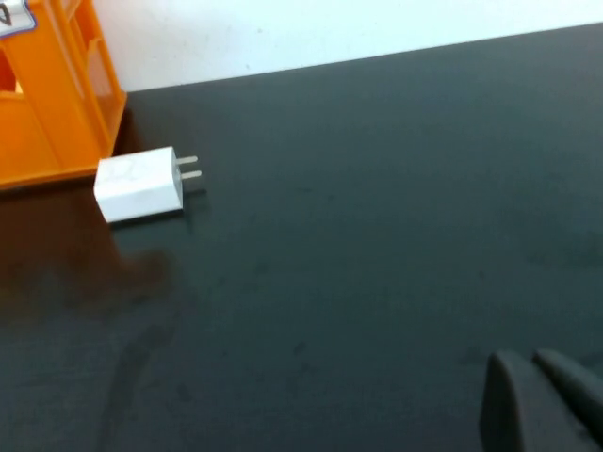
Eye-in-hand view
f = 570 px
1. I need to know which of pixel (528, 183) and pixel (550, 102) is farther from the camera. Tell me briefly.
Of pixel (528, 183) and pixel (550, 102), the one with the larger depth is pixel (550, 102).
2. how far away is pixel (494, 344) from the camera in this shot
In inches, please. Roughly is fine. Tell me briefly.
The camera is separated from pixel (494, 344) by 11 inches.
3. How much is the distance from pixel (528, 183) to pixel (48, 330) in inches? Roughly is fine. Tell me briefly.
The Euclidean distance from pixel (528, 183) to pixel (48, 330) measures 12 inches.
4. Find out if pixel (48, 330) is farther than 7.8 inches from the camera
yes
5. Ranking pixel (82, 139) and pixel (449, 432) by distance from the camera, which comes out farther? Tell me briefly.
Of the two, pixel (82, 139) and pixel (449, 432), the farther is pixel (82, 139).
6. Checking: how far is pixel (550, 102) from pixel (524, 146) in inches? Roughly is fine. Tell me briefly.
Going straight from pixel (550, 102) to pixel (524, 146) covers 3 inches.
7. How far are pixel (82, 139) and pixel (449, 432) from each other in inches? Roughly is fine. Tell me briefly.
As the crow flies, pixel (82, 139) to pixel (449, 432) is 13 inches.
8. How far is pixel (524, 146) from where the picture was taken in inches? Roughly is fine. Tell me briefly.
Looking through the camera, pixel (524, 146) is about 16 inches away.
